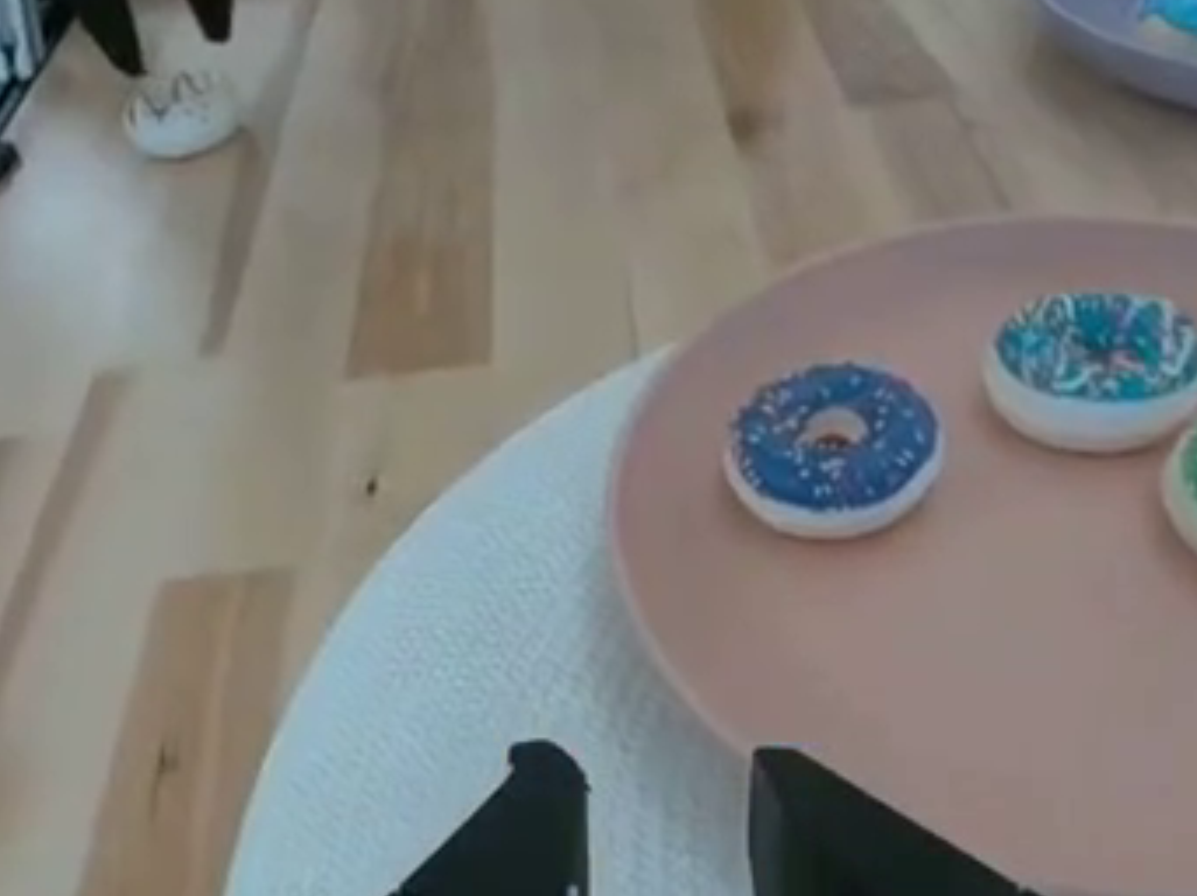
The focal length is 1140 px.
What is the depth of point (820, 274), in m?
0.296
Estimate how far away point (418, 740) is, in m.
0.248
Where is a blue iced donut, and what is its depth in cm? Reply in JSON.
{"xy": [831, 432], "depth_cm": 26.4}
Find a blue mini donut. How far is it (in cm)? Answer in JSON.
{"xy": [1097, 344], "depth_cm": 26.5}
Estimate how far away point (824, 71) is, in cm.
42.6
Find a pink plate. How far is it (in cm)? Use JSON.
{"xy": [1191, 743], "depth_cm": 21.3}
